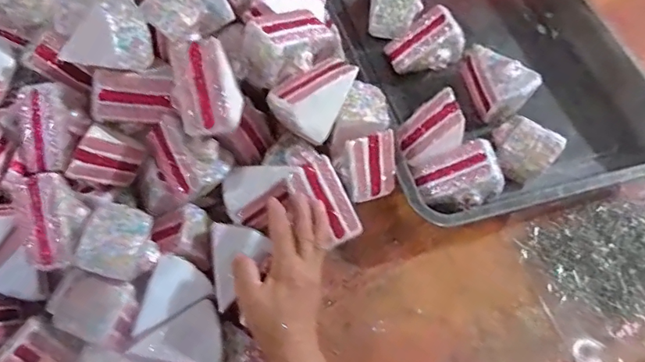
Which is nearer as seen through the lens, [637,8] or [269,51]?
[269,51]

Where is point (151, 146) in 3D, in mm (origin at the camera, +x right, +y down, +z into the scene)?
(-192, -39, 507)

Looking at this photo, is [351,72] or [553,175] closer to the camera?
[351,72]

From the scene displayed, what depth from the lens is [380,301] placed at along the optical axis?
52.2 cm

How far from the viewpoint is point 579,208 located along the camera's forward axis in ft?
1.969

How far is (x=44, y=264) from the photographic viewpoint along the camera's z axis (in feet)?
1.398

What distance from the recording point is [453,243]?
0.557 meters

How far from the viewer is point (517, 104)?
2.133 feet

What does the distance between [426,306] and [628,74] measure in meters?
0.414

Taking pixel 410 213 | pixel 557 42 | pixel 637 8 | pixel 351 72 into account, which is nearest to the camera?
pixel 351 72

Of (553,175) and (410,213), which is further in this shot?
(553,175)

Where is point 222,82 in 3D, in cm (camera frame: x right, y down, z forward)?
(-10.0, -9.7, 45.8)

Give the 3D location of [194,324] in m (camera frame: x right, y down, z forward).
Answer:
(-0.121, 0.135, 0.424)

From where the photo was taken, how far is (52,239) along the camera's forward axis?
0.420m

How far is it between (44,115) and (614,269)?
63.7cm

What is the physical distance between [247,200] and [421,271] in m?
0.211

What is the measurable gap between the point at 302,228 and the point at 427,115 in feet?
0.676

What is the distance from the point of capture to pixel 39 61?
0.486 meters

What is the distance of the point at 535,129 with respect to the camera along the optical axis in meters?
0.575

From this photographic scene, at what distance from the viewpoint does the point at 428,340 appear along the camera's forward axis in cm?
50.7

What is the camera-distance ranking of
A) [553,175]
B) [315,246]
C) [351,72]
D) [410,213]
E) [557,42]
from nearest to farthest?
[315,246] → [351,72] → [410,213] → [553,175] → [557,42]

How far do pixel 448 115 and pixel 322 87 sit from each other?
148mm

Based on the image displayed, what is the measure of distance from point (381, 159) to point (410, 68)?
19.2cm
